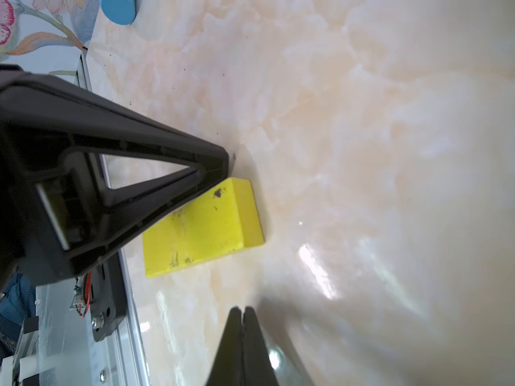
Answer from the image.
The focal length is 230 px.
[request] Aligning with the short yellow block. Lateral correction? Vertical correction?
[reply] Left 0.6 in; up 1.3 in
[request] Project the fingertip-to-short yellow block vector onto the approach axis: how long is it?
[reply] Around 0.8 in
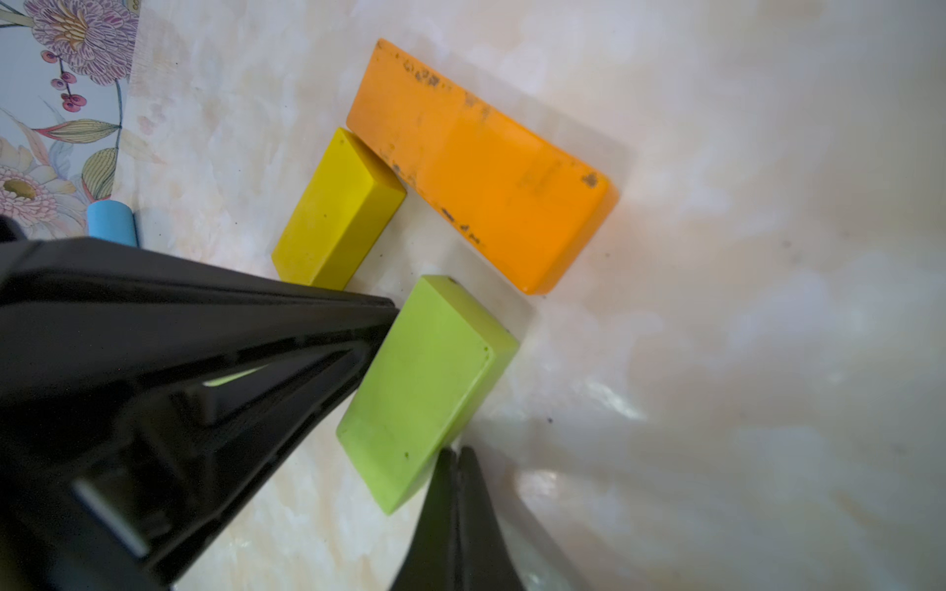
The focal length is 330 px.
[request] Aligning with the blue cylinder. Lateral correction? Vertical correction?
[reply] Left 12.5 in; up 0.3 in
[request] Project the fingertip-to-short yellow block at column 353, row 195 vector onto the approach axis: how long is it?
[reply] Around 1.8 in
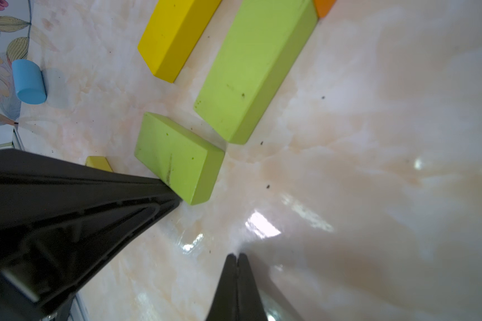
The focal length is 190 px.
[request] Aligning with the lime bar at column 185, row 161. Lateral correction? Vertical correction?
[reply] Left 1.2 in; up 1.7 in
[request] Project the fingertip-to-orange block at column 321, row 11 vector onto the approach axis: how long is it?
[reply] Around 1.2 in
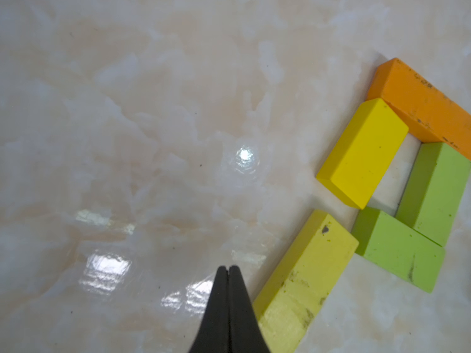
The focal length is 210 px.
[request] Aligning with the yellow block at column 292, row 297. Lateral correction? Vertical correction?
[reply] Right 1.4 in; down 1.1 in
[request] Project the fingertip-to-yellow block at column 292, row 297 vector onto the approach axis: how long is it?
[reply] Around 0.4 in
